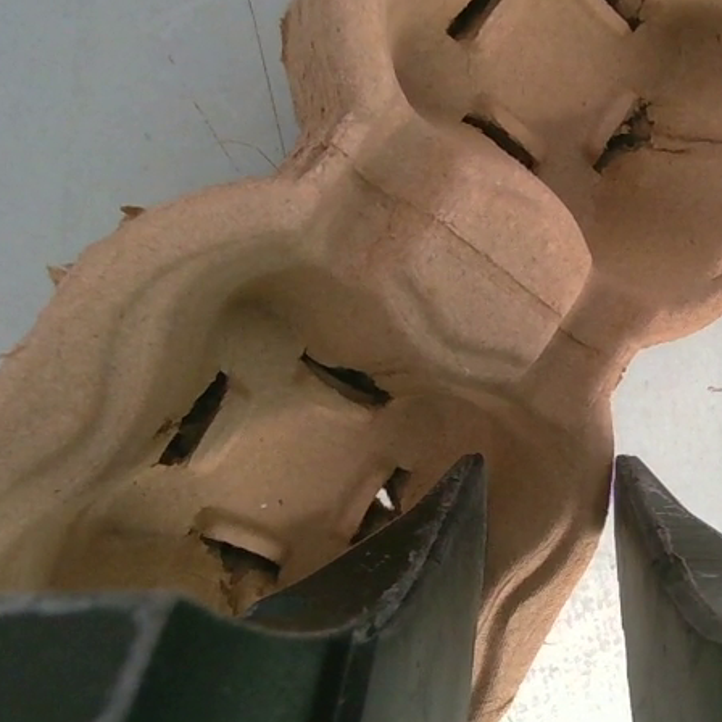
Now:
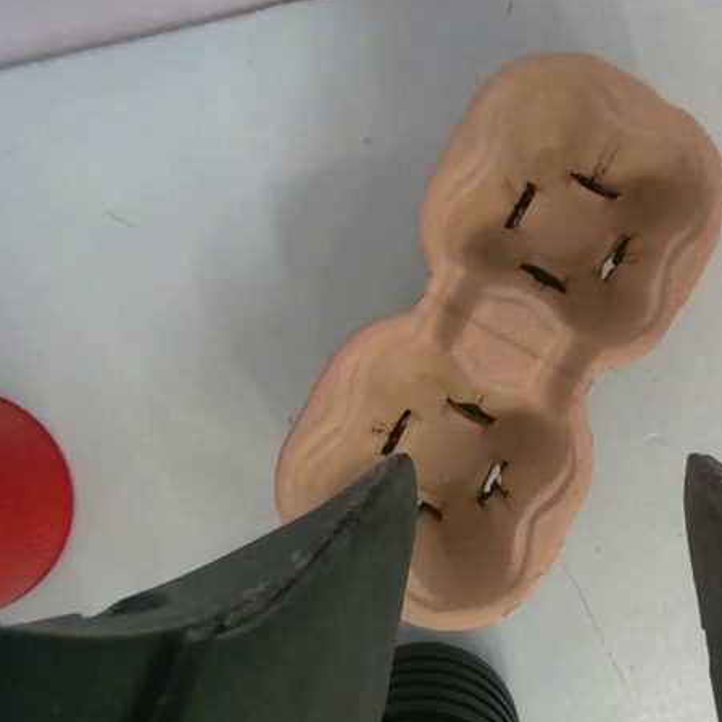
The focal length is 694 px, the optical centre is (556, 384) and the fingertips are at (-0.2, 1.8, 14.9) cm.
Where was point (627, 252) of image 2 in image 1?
[659, 131]
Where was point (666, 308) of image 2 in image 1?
out of view
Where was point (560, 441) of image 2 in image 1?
[563, 461]
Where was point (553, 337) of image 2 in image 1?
[579, 280]
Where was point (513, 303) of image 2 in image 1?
[518, 204]
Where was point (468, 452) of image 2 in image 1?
[339, 459]
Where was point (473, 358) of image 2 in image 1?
[424, 298]
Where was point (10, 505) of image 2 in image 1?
out of view
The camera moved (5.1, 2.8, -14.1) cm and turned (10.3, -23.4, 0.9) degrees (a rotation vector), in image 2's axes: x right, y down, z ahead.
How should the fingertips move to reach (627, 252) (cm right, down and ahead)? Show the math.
In image 1: (659, 131)
Lens distortion: small
Corrected for the turn = (659, 131) rotated by (-10.3, 23.4, -0.9) degrees = (969, 235)
Parallax in x = 969 - 627 = 342 px
Pixels from centre = 969 - 556 = 413 px
Depth = (focal length × move right - pixels from centre × move ahead) / parallax = (694 × 5.1 - 413 × (-14.1)) / 342 = (3539.4 - (-5823.3)) / 342 = 9362.7 / 342 = 27.4 cm
Right of the camera = (x - centre x) × depth / focal length = (627 - 556) × 27.4 / 694 = 2.8 cm
Down from the camera = (y - centre y) × depth / focal length = (252 - 384) × 27.4 / 694 = -5.2 cm
Offset = (right, down, depth) - fingertips = (2.8, -5.2, 27.4) - (-0.2, 1.8, 14.9) = (3.0, -7.0, 12.5) cm
Between the fingers? no
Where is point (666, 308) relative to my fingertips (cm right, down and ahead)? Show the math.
In image 1: out of view, so can't triangulate
Estimated depth ≈ 25.7 cm
Right of the camera = (x - centre x) × depth / focal length = (666 - 556) × 25.7 / 694 = 4.1 cm
Down from the camera = (y - centre y) × depth / focal length = (308 - 384) × 25.7 / 694 = -2.8 cm
Offset = (right, down, depth) - fingertips = (4.1, -2.8, 25.7) - (-0.2, 1.8, 14.9) = (4.3, -4.6, 10.8) cm
Between the fingers? no
